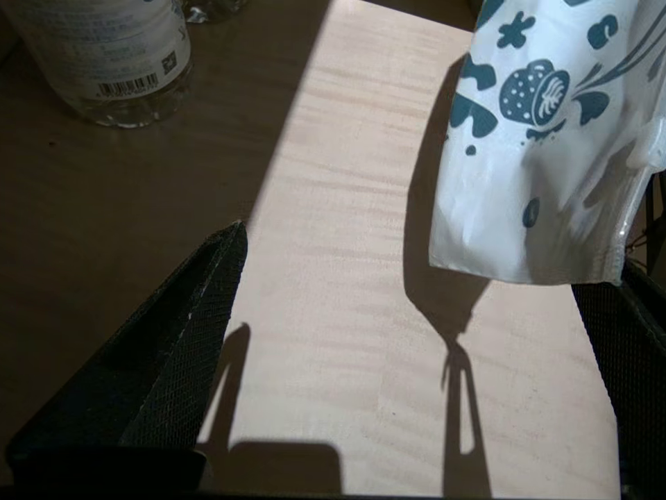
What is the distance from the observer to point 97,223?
22.3 centimetres

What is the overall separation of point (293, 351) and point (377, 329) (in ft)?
0.13

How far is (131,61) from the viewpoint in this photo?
8.17 inches

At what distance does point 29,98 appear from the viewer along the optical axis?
25.0 cm

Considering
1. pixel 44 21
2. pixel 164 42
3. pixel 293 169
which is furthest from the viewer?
pixel 293 169

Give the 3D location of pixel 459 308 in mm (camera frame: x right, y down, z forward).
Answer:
(63, 29, 219)

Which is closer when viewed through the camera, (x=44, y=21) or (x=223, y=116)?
(x=44, y=21)

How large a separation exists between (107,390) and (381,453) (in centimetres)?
14.3

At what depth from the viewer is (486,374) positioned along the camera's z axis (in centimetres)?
20.6

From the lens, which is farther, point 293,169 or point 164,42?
point 293,169

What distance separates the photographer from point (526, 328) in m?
0.22

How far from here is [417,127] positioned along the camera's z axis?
267 millimetres

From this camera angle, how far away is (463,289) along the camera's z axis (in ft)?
0.73

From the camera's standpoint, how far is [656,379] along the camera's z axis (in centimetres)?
7.5

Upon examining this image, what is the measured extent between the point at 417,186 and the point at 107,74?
0.16 m

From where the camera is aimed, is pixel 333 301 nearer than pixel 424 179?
Yes

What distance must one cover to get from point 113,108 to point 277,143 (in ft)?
0.26

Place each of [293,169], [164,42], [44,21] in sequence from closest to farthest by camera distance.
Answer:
[44,21]
[164,42]
[293,169]

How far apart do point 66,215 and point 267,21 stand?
16.9 centimetres

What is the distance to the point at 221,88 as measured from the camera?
0.869 feet

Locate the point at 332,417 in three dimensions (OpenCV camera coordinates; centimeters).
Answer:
(0.1, 7.1, 19.3)

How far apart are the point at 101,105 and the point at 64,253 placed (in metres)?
0.07

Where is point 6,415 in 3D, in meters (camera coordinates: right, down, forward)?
(-0.126, 0.064, 0.184)
